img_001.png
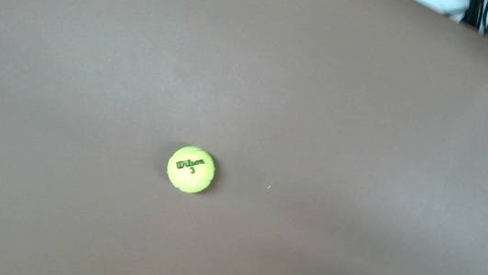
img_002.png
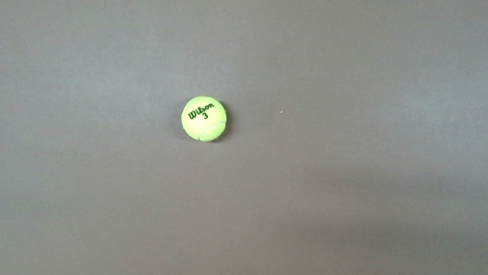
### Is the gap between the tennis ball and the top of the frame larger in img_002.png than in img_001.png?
no

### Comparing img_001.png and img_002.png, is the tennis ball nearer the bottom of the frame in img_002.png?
no

